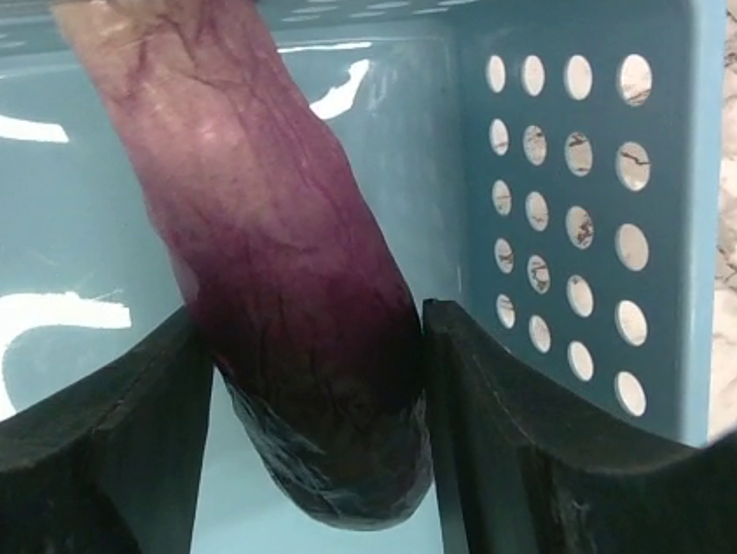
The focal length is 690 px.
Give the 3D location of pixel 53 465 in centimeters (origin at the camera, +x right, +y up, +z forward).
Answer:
(-3.1, -1.8, 6.7)

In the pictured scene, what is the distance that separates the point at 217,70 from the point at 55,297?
0.308 ft

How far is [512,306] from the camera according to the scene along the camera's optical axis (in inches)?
7.15

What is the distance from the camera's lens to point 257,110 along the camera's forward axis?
10.1 cm

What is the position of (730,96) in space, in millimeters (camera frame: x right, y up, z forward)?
(110, 54, 204)

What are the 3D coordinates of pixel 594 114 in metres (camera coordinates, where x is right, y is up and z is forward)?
(0.046, 0.033, 0.137)

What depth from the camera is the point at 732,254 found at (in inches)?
8.75

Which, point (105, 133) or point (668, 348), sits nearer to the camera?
point (668, 348)

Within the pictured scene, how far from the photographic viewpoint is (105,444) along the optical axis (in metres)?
0.077

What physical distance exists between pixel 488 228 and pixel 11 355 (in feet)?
0.409

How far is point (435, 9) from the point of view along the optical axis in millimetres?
157

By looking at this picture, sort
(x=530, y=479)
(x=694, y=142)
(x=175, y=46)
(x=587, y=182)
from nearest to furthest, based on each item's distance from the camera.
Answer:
(x=530, y=479), (x=175, y=46), (x=694, y=142), (x=587, y=182)

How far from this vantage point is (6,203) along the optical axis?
15.6cm

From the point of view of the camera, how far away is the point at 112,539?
0.078m

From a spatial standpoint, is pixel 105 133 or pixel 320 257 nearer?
pixel 320 257

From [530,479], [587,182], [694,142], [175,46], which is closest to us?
[530,479]

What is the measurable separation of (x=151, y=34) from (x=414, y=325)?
0.227 ft

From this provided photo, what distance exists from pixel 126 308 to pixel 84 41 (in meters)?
0.092

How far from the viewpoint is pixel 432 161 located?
0.184 meters

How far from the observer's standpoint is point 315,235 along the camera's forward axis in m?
0.109

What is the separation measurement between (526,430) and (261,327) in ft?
0.166

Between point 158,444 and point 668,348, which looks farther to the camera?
point 668,348

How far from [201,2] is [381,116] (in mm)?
87
